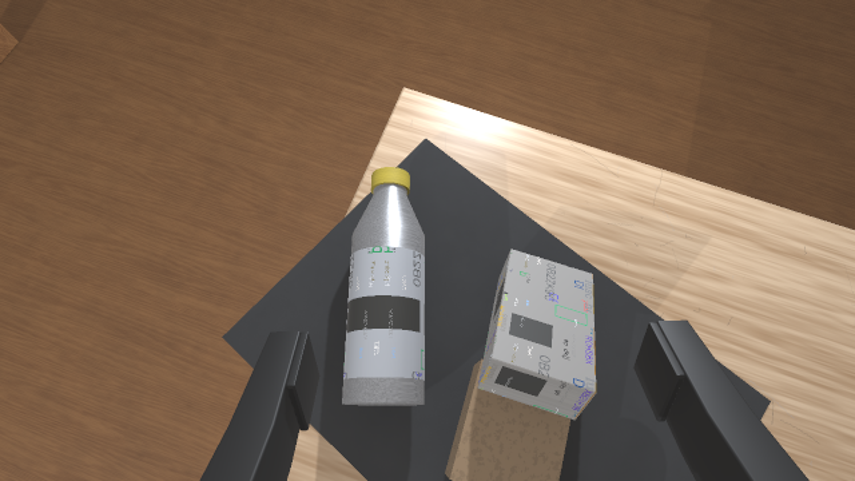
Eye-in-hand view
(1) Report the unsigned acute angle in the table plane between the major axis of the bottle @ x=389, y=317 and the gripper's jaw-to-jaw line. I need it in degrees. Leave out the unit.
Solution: 89
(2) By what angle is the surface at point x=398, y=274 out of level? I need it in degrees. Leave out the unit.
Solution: 19
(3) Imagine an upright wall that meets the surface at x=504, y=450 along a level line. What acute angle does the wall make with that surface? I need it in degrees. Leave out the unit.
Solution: 90
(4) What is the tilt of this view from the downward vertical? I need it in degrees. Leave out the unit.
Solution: 21
